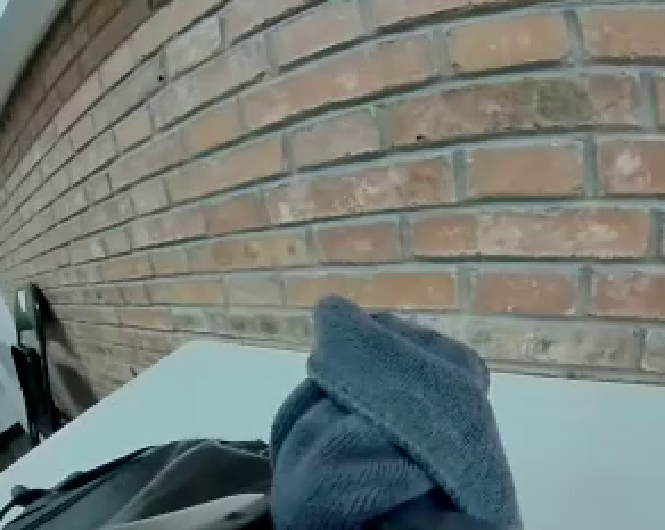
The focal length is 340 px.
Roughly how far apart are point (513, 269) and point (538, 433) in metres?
0.16

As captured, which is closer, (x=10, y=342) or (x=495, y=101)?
(x=495, y=101)

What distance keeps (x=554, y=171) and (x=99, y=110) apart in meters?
0.72

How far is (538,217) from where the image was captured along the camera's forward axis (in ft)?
1.01

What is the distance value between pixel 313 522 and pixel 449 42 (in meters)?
0.37

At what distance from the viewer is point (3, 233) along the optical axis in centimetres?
111.1

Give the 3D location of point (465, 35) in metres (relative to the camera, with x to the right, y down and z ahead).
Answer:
(0.122, -0.215, 0.289)

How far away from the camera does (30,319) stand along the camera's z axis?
3.323ft

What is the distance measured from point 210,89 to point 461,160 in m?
0.33

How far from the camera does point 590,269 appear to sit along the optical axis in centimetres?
29.3

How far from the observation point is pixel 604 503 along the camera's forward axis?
0.18 m

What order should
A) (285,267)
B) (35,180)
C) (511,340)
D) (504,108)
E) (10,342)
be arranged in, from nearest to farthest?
(504,108) < (511,340) < (285,267) < (35,180) < (10,342)

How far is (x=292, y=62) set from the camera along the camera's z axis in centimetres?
37.2

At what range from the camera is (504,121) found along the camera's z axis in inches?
11.73

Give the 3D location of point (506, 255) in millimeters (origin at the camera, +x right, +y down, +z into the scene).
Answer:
(175, -13, 330)

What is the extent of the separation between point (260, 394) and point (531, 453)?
0.31 meters

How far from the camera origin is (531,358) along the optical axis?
34.2 cm

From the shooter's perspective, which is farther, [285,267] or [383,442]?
[285,267]

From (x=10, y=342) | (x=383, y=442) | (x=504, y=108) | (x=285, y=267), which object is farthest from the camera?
(x=10, y=342)

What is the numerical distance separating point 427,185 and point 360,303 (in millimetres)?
163

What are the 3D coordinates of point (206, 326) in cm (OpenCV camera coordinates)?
(-23.1, 10.9, 59.4)

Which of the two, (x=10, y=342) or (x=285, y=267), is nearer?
(x=285, y=267)

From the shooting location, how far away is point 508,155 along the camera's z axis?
0.30m
